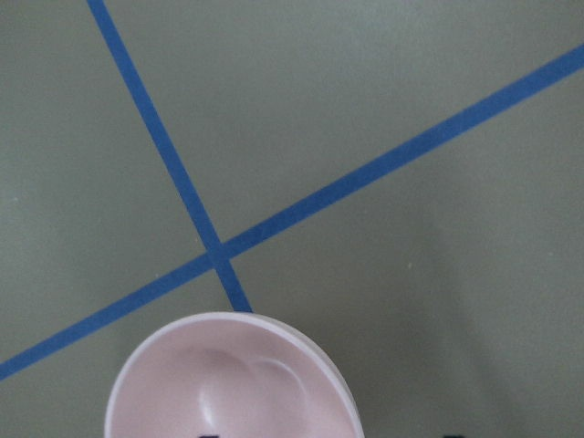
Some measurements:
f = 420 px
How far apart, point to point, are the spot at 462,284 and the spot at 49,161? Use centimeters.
Best guess: 24.2 cm.
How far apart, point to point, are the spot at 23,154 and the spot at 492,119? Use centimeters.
Best guess: 26.6 cm.
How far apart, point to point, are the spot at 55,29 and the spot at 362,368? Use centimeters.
Best guess: 26.7 cm.
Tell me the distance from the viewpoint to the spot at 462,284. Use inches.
The camera is 8.2 in from the spot at 462,284.
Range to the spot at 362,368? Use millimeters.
It's about 219 mm away.
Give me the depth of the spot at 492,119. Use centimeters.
Estimated at 20.6 cm.
